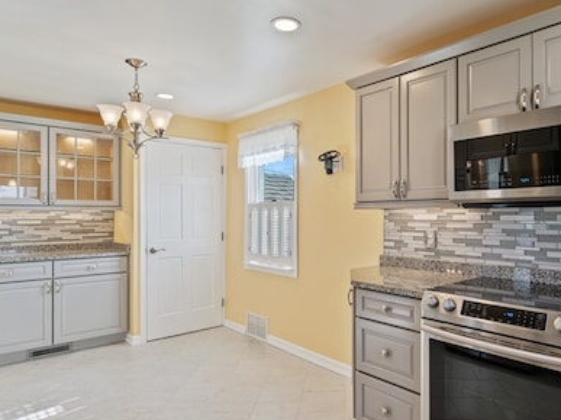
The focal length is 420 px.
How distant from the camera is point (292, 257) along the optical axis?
408 cm

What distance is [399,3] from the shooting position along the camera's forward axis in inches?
83.7

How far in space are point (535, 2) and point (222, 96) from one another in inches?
105

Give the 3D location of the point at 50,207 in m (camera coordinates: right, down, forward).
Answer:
(-2.20, -0.01, 4.50)

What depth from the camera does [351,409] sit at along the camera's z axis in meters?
2.88

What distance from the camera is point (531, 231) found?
7.17 feet

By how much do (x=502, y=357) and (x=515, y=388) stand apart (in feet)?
0.45

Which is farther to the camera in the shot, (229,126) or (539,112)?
(229,126)

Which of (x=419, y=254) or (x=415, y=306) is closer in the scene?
(x=415, y=306)

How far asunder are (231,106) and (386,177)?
223 centimetres

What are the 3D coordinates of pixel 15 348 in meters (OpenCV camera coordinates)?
(-2.31, 1.24, 4.13)

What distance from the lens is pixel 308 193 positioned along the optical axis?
152 inches

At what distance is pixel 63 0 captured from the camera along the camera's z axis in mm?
2339

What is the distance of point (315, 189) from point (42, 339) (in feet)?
9.42

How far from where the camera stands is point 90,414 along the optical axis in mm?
3039

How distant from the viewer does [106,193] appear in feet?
15.9

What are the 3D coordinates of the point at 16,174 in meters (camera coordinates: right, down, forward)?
(-2.43, -0.33, 4.38)

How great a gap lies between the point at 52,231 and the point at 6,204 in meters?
0.62

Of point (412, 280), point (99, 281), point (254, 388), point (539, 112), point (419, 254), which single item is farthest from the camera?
point (99, 281)

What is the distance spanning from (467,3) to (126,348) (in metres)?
4.23

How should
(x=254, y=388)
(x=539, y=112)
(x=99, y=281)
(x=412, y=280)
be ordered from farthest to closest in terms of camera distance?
1. (x=99, y=281)
2. (x=254, y=388)
3. (x=412, y=280)
4. (x=539, y=112)

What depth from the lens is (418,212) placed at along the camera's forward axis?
111 inches

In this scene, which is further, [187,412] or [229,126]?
[229,126]
